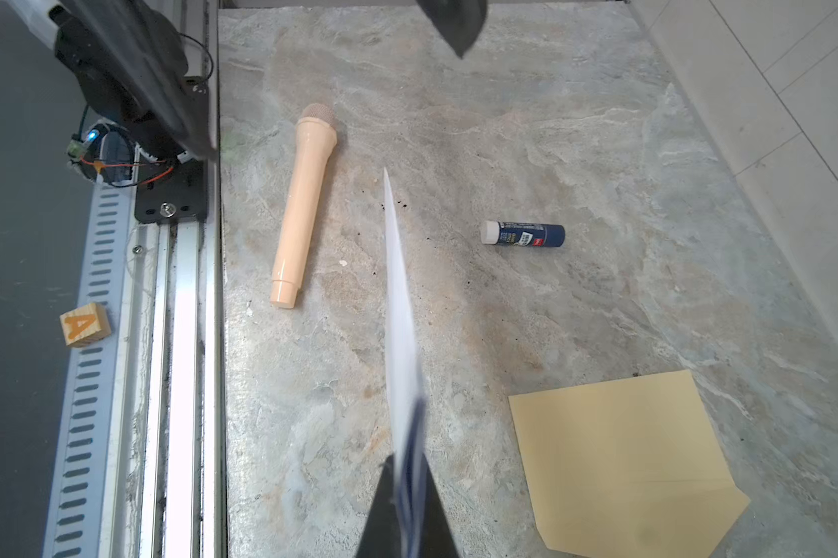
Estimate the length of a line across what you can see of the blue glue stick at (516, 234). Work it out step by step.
Actual size ≈ 10.3 cm
Edges: (480, 233), (565, 236)
Apparent size = √((565 - 480)² + (236 - 233)²) = 85 px
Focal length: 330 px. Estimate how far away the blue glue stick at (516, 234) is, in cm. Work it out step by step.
Depth = focal length · actual size / apparent size = 330 · 10.3 / 85 = 40.0 cm
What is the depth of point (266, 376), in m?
0.335
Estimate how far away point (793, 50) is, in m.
0.446
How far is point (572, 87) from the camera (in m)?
0.528
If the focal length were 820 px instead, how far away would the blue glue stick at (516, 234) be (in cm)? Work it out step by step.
Depth = focal length · actual size / apparent size = 820 · 10.3 / 85 = 99.4 cm
